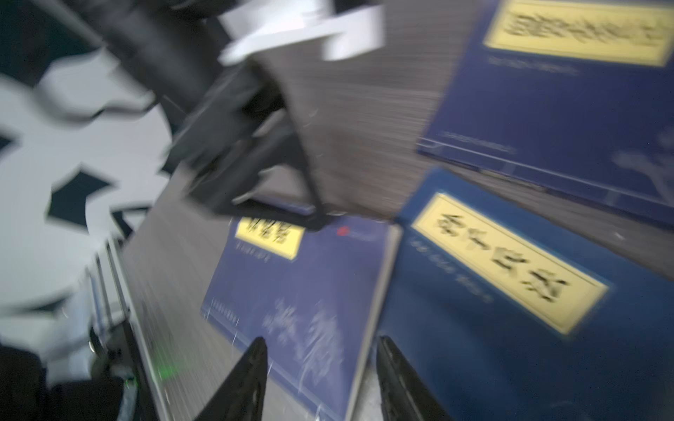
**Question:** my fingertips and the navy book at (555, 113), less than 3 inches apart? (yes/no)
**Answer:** No

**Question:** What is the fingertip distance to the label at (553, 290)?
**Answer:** Approximately 12.8 centimeters

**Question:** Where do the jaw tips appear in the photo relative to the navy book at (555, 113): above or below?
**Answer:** Below

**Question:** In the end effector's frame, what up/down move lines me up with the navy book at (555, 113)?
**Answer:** 7.2 centimeters up

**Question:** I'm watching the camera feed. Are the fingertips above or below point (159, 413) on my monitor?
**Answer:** Above

